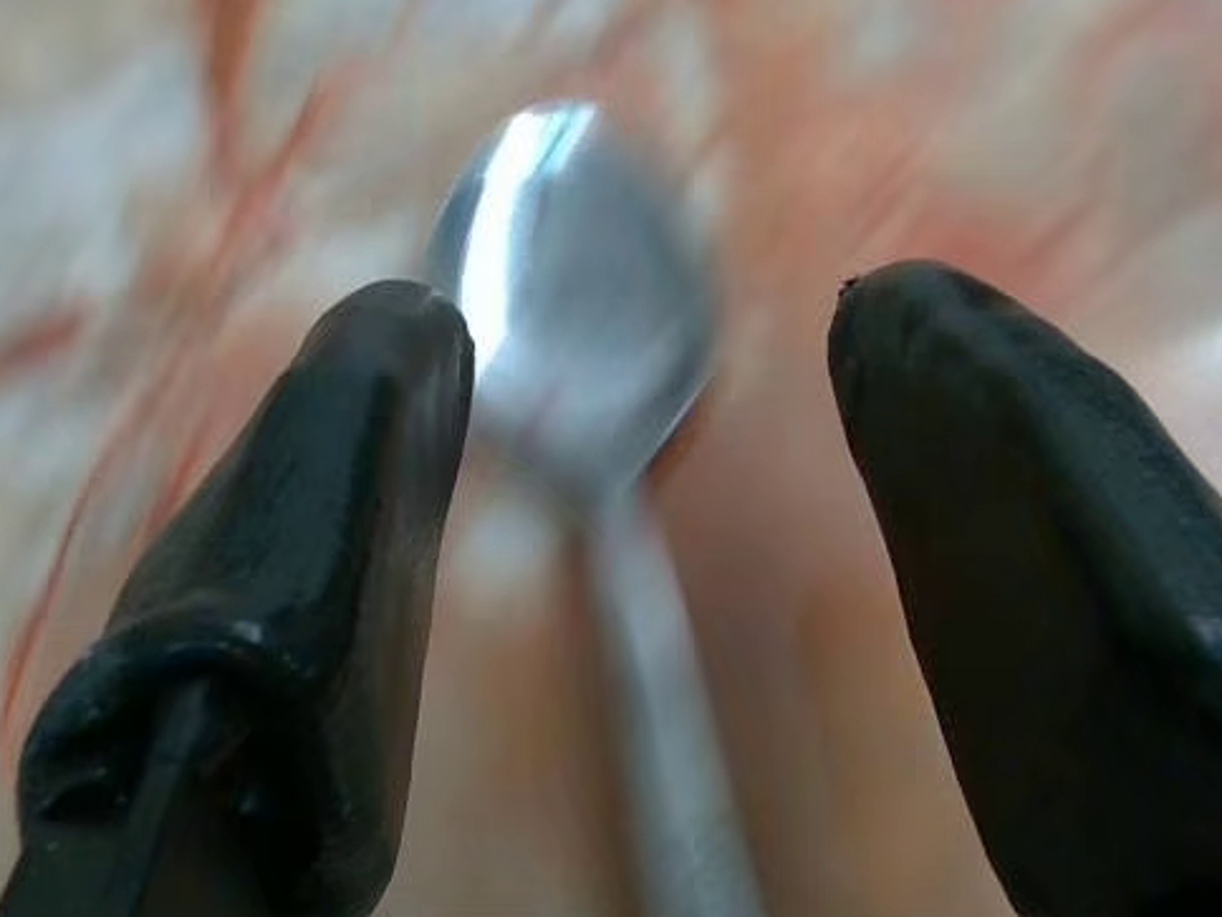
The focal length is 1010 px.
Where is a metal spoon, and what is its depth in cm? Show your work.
Position in the image: (569, 271)
Endpoints: (518, 114), (756, 881)
Span in the image = √((756 - 518)² + (881 - 114)²) = 803 px
Real span ≈ 10.2 cm
Distance = focal length · real span / span in the image = 1010 · 10.2 / 803 = 12.8 cm
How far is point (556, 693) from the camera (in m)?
0.12
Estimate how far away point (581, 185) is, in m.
0.14
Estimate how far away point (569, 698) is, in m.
0.12
